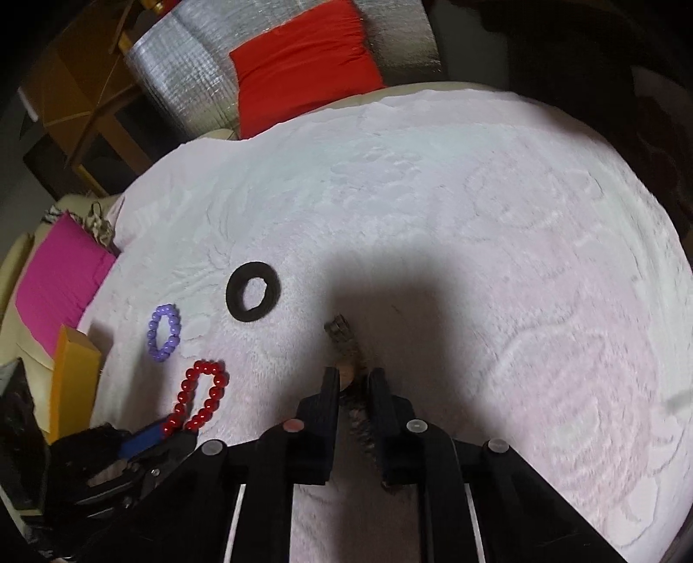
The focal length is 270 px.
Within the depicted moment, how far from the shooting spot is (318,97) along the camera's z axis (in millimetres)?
491

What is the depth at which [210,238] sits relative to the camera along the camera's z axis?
25.8cm

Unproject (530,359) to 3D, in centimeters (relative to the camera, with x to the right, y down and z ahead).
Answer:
(8.8, 2.7, 10.7)

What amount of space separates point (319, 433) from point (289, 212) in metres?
0.20

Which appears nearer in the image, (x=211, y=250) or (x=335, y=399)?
(x=335, y=399)

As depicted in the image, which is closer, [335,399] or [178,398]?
[335,399]

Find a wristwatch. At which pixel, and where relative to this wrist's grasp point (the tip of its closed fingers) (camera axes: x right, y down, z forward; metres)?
[341, 342], offset (-0.006, -0.016, 0.014)

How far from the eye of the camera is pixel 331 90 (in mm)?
479

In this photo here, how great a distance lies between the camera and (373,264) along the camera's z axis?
0.17m

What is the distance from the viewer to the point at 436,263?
0.496ft

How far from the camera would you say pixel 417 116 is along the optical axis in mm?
250

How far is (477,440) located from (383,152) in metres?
0.24

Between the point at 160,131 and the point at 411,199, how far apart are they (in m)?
1.14

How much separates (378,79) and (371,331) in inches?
25.62

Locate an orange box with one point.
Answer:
[73,381]

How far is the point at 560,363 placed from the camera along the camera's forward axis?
99 millimetres

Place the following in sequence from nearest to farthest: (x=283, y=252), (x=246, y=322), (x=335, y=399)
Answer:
1. (x=335, y=399)
2. (x=246, y=322)
3. (x=283, y=252)

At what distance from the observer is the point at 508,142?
0.18m

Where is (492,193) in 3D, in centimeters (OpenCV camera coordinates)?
(10.2, -8.0, 16.1)
